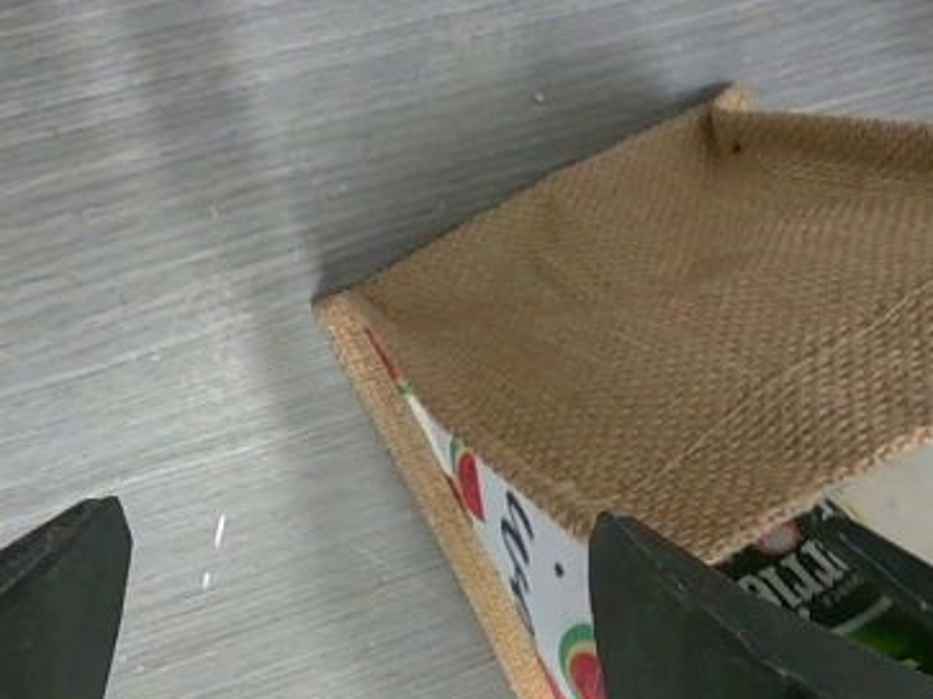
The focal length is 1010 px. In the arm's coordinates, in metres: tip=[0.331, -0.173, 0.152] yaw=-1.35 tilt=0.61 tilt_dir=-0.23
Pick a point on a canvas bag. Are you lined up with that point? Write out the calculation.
Canvas bag: pixel (744, 304)
Where the gripper would land, going straight down: (212, 306)
Error right in the picture ≈ 0.093 m
Error up in the picture ≈ 0.019 m
Picture right, in the arm's axes = (cos(yaw), sin(yaw)) = (cos(-1.35), sin(-1.35)) = (0.219, -0.976)
Picture up, in the arm's axes = (-sin(yaw), cos(yaw)) = (0.976, 0.219)
Move = error right × picture right + error up × picture up = 0.093 × (0.219, -0.976) + 0.019 × (0.976, 0.219) = (0.039, -0.087) m
New position = tip + move = (0.331, -0.173) + (0.039, -0.087) = (0.370, -0.260) m
Length of the move = √(0.039² + (-0.087)²) = 0.095 m
Lined up (within 0.02 m)? 0.095 ≥ 0.02, so no
